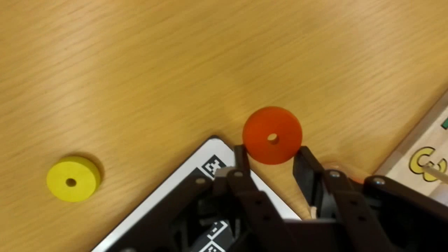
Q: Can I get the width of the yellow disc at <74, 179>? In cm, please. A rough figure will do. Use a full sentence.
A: To fit around the yellow disc at <74, 179>, the fingers should spread 4 centimetres.
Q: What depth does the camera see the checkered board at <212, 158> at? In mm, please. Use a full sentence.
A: The camera is separated from the checkered board at <212, 158> by 208 millimetres.
